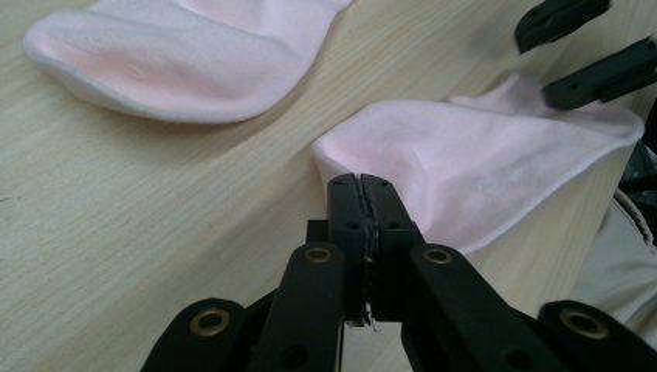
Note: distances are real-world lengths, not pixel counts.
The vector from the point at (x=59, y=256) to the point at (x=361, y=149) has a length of 10.2 cm.
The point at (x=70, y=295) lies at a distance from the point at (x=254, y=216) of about 5.9 cm.
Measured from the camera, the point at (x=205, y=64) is 12.0 cm away.
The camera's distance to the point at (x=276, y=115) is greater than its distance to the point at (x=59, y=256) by 3.8 cm.
